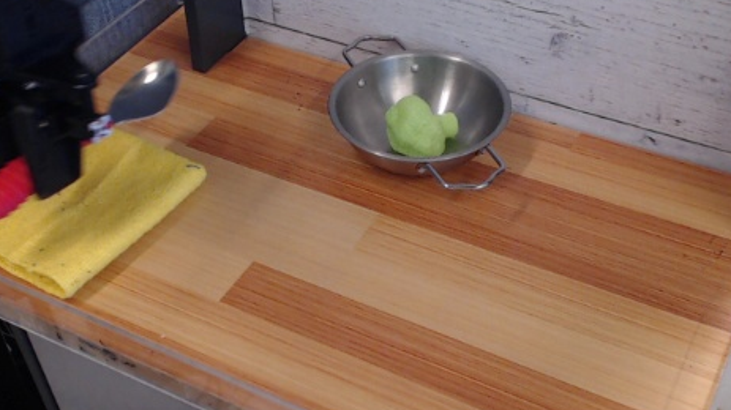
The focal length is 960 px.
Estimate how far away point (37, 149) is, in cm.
43.0
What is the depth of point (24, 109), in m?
0.421
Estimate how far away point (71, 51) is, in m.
0.432
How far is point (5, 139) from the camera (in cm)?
46.3
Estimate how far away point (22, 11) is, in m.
0.412
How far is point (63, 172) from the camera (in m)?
0.456
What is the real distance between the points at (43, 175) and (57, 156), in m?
0.014
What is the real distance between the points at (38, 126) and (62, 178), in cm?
3.9
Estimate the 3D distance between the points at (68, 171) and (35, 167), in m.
0.021
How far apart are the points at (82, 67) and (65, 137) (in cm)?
3.7
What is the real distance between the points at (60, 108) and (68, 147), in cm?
3.1
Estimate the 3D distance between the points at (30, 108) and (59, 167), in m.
0.040
